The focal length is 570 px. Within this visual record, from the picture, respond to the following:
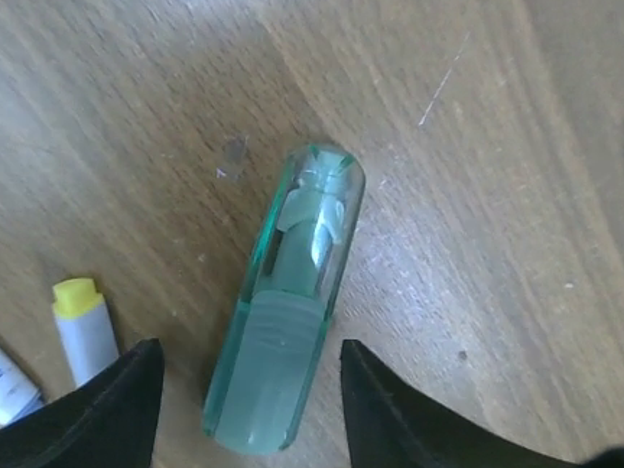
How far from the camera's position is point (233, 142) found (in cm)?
14.2

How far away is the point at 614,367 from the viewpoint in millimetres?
178

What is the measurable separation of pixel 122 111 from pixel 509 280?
0.114 m

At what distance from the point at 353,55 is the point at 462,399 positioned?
0.346ft

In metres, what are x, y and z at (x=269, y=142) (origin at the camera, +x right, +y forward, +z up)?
(-0.011, 0.144, 0.023)

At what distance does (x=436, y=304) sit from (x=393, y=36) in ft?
0.237

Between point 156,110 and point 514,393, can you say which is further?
point 514,393

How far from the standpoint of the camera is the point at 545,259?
164 mm

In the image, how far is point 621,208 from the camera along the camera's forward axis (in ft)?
0.535

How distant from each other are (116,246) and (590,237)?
0.428 feet

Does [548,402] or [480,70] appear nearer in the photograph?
[480,70]

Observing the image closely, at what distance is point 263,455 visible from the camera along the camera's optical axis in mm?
169

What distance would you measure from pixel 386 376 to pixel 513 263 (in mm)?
67

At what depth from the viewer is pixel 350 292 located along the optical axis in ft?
0.519

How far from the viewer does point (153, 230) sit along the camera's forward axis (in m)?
0.145

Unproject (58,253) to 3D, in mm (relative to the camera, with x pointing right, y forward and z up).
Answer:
(-66, 143, -5)

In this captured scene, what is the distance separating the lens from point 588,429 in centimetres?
18.4

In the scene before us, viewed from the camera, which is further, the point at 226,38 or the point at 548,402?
the point at 548,402

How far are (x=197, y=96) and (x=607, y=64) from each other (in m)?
0.104

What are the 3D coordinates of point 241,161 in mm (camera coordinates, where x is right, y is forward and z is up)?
(-18, 144, 18)

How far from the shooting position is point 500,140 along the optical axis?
153 mm
